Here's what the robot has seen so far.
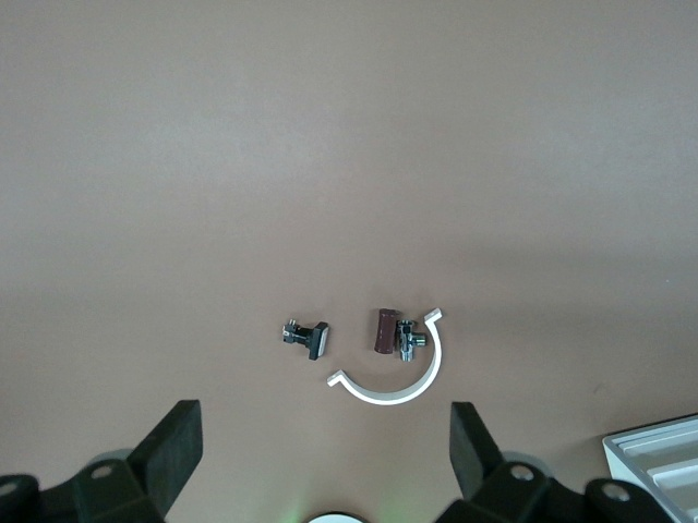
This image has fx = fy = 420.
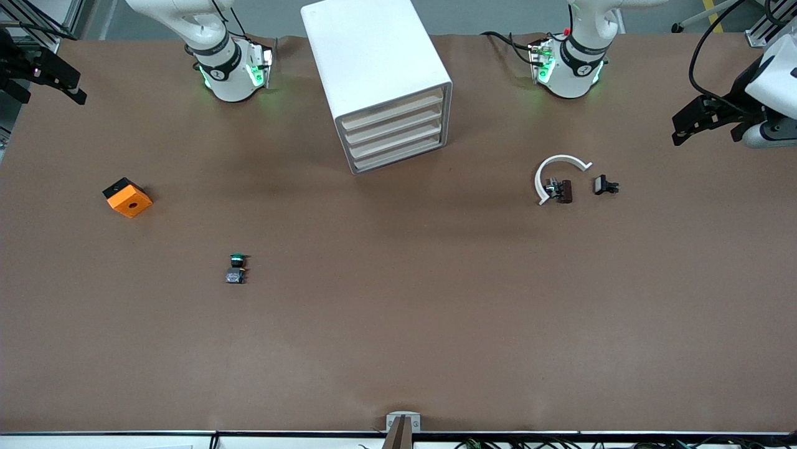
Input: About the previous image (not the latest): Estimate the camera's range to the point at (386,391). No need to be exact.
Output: Depth: 65 centimeters.
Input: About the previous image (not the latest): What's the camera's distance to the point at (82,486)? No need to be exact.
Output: Its depth is about 10 centimeters.
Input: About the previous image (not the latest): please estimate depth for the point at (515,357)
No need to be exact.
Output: The camera is 63 centimeters from the point at (515,357).
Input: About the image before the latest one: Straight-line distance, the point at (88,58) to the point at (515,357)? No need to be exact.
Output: They're about 75 centimeters apart.
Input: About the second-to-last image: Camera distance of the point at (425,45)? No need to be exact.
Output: I'd say 56 centimeters.
